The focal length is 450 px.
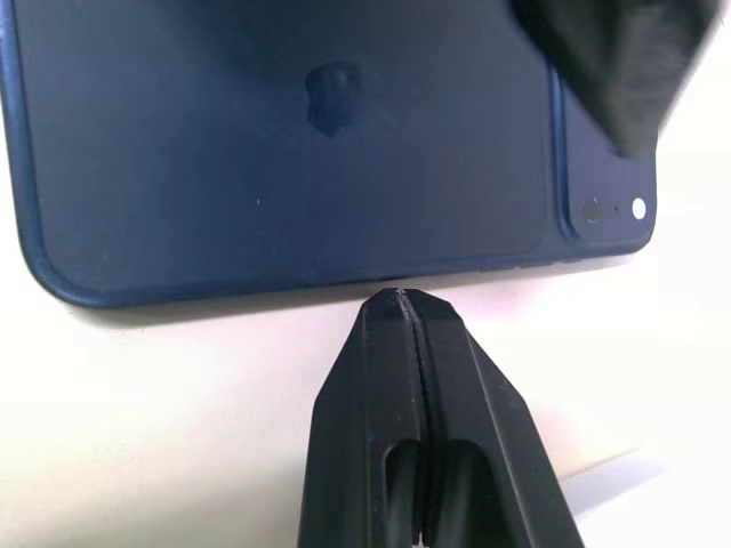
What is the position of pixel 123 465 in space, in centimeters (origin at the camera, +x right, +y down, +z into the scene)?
(-4.9, 4.0, 9.2)

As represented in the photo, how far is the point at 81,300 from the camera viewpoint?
8.5 centimetres

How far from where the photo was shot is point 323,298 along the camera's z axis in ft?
0.358

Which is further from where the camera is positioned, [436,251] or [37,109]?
[436,251]

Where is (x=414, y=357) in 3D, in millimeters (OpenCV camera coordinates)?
(8, 13, 68)

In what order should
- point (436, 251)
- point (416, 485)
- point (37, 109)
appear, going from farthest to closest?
point (436, 251)
point (37, 109)
point (416, 485)

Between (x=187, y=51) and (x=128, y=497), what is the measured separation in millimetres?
93

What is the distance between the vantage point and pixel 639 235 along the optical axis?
157 millimetres

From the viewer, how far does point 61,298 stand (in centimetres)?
8.4

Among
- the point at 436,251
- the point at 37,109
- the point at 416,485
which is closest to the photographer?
the point at 416,485

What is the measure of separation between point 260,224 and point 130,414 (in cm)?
4.9

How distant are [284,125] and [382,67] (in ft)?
0.096

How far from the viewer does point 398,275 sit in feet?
0.348

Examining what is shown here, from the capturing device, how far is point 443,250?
113mm

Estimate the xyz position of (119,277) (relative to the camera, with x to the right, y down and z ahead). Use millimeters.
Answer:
(-46, 1, 86)

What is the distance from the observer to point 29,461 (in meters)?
0.086

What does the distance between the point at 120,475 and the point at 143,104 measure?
2.98 inches

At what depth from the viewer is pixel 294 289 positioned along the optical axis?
0.321 ft

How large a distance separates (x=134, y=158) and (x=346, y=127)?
4.6cm

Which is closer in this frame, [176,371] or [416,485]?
[416,485]

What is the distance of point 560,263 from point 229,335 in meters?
0.111

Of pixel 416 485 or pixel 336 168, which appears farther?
pixel 336 168

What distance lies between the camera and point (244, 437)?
100mm
